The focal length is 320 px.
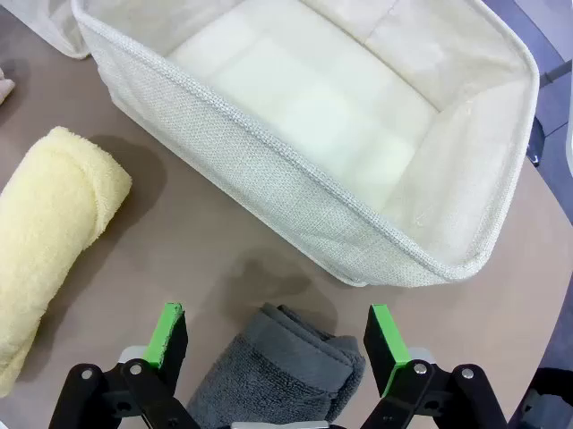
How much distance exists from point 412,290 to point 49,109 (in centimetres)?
35.7

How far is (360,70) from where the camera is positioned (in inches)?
10.98

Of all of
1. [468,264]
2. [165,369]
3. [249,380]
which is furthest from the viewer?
[249,380]

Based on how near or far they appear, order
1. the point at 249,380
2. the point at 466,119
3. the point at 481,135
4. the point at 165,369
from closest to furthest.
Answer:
the point at 165,369, the point at 249,380, the point at 481,135, the point at 466,119

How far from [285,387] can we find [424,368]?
104mm

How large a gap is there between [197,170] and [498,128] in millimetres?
227

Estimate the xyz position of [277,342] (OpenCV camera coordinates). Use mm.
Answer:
(-6, 71, 179)

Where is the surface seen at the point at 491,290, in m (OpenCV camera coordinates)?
(0.210, 0.071, 0.282)

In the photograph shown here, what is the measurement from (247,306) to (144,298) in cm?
7.8

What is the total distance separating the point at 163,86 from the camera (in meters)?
0.137

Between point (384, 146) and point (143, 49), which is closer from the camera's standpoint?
point (143, 49)

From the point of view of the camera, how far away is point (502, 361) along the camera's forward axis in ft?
0.915

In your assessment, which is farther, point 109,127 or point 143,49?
point 109,127

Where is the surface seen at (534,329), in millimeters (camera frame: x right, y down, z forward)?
(297, 131, 294)

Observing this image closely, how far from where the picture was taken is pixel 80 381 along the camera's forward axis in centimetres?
7.4

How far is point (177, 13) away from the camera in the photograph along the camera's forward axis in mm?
224

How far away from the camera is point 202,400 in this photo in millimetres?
181

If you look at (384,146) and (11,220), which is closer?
(11,220)

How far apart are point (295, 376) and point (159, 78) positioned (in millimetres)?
171

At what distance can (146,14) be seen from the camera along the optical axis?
0.194m

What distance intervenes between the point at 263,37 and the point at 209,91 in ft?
0.585

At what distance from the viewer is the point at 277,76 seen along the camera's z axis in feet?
0.857

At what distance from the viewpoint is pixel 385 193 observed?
0.267m
